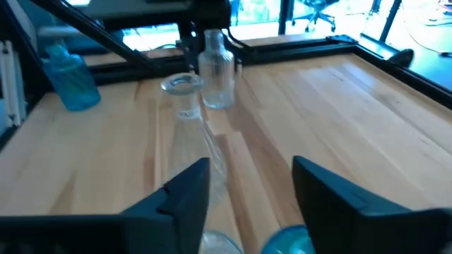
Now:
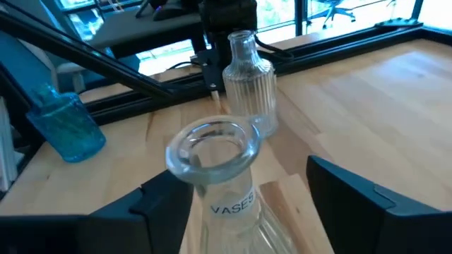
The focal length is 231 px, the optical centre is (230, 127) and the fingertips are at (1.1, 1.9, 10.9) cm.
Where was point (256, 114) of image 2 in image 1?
[219, 91]
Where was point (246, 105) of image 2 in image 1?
[213, 83]
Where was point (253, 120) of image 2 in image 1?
[217, 95]
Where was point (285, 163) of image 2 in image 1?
[234, 125]
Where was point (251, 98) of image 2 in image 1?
[216, 78]
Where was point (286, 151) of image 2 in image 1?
[236, 117]
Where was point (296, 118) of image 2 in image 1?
[249, 97]
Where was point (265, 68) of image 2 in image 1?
[228, 58]
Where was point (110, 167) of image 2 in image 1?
[104, 118]
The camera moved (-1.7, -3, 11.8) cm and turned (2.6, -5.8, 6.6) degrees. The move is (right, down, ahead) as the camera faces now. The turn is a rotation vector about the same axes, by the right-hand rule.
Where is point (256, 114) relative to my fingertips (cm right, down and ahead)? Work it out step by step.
Match in image 1: (219, 91)
Lens distortion: small
Corrected for the turn = (219, 91) rotated by (-2.6, 5.8, -6.6) degrees = (239, 102)
Parallax in x = 239 - 256 = -17 px
Pixels from centre = 239 - 230 = 9 px
Depth = (focal length × move right - pixels from centre × move ahead) / parallax = (231 × (-1.7) - 9 × 11.8) / (-17) = (-392.7 - 106.2) / (-17) = -498.9 / (-17) = 29.3 cm
Right of the camera = (x - centre x) × depth / focal length = (256 - 230) × 29.3 / 231 = 3.3 cm
Down from the camera = (y - centre y) × depth / focal length = (114 - 127) × 29.3 / 231 = -1.6 cm
From the fingertips = (right, down, depth) - fingertips = (3.3, -1.6, 29.3) - (1.1, 1.9, 10.9) = (2.2, -3.5, 18.4) cm
Is that point where the fingertips would close? no
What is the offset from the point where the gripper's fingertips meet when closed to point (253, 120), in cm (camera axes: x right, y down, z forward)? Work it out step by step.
Match in image 1: (217, 95)
Lens distortion: small
Corrected for the turn = (217, 95) rotated by (-2.6, 5.8, -6.6) degrees = (237, 106)
Parallax in x = 237 - 253 = -16 px
Pixels from centre = 237 - 230 = 7 px
Depth = (focal length × move right - pixels from centre × move ahead) / parallax = (231 × (-1.7) - 7 × 11.8) / (-16) = (-392.7 - 82.6) / (-16) = -475.3 / (-16) = 29.7 cm
Right of the camera = (x - centre x) × depth / focal length = (253 - 230) × 29.7 / 231 = 3.0 cm
Down from the camera = (y - centre y) × depth / focal length = (120 - 127) × 29.7 / 231 = -0.9 cm
From the fingertips = (right, down, depth) - fingertips = (3.0, -0.9, 29.7) - (1.1, 1.9, 10.9) = (1.9, -2.8, 18.8) cm
Is that point where the fingertips would close? no
